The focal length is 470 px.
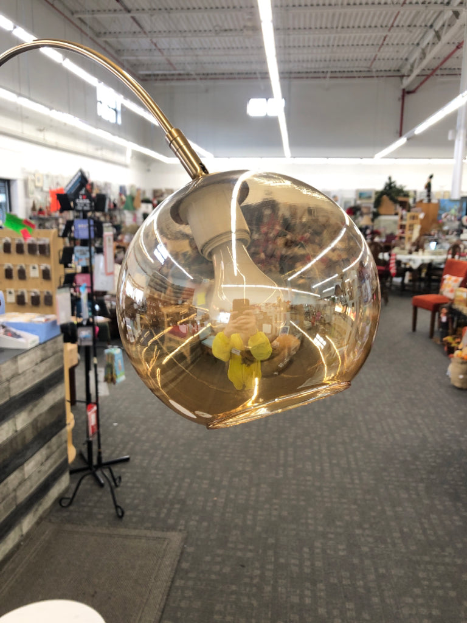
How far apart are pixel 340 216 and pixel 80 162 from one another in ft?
38.9

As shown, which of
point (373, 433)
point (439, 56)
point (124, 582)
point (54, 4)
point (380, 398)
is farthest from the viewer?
point (439, 56)

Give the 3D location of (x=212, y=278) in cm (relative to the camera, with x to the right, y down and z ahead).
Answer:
(-2, -3, 41)

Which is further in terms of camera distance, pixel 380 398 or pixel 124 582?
pixel 380 398

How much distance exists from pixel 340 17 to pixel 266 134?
5.36 meters

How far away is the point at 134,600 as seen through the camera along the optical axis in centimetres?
220

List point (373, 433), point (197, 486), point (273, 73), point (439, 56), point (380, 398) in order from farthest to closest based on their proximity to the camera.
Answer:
point (439, 56), point (273, 73), point (380, 398), point (373, 433), point (197, 486)

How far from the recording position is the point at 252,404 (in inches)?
18.7

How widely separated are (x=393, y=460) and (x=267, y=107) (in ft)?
43.8

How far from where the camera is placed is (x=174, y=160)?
49.6 feet

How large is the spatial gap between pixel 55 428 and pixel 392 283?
34.8 feet

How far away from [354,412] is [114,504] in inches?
93.1

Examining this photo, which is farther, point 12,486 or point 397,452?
point 397,452

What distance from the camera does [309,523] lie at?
274 centimetres

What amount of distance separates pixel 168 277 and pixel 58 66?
10.9m

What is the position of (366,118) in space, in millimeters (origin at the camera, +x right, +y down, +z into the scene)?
(4074, -5919, 14367)

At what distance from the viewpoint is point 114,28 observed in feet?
33.8

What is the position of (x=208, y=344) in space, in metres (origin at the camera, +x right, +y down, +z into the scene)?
(-0.02, 0.03, 0.43)

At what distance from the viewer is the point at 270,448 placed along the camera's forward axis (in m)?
3.62

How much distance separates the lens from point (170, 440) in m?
3.71

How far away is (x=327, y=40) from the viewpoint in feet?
35.9

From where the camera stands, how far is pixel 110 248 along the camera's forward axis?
357cm

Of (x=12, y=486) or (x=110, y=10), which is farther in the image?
(x=110, y=10)
